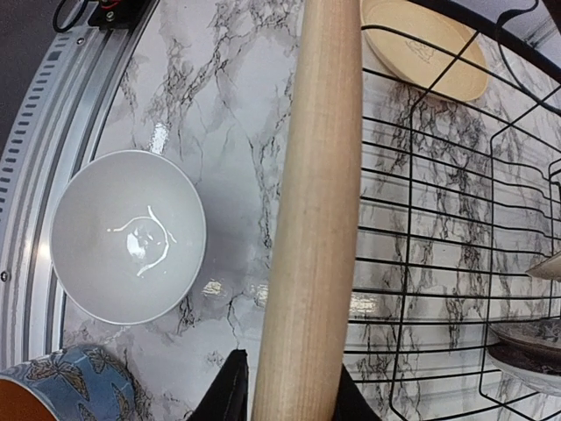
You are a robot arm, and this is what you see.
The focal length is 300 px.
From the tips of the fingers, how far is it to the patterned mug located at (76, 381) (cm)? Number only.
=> 15.4
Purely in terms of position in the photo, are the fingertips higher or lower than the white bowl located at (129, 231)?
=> Lower.
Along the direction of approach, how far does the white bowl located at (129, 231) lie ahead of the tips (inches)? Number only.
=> 5.4
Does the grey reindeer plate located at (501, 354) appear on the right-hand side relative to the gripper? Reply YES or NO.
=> YES.
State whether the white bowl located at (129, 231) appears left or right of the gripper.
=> left
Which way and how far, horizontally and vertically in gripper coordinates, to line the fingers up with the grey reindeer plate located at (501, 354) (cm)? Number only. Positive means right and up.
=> [24.2, -15.7]
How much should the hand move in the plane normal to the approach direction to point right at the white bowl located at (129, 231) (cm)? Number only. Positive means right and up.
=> [-12.2, -3.3]
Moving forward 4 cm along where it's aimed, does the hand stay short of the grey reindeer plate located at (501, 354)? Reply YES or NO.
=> YES.
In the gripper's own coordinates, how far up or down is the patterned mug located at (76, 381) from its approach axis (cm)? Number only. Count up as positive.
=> -7.9
